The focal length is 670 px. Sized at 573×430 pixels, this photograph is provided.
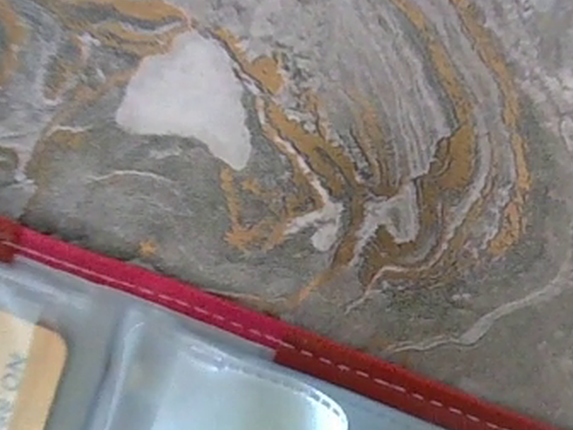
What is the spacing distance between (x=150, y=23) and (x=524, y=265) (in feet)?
0.222

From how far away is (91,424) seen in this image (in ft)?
0.329

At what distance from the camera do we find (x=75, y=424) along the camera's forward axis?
0.329ft

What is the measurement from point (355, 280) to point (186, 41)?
4.4 centimetres

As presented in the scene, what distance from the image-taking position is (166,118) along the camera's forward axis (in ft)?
0.347

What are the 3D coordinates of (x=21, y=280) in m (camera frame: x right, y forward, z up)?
(-0.039, 0.100, -0.010)

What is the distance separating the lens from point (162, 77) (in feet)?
0.346

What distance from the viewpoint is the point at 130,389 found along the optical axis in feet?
0.328

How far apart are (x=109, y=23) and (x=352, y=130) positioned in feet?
0.132

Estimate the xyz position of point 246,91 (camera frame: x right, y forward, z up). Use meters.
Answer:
(-0.006, 0.104, 0.019)

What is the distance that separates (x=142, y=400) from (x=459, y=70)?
0.068 metres

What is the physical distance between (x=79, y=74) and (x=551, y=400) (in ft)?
0.293

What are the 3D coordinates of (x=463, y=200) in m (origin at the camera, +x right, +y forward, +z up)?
(0.027, 0.100, 0.002)

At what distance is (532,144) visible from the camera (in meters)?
0.098

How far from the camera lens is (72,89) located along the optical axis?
0.107 metres

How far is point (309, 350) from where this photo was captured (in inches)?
4.00

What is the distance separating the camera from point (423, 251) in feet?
0.332
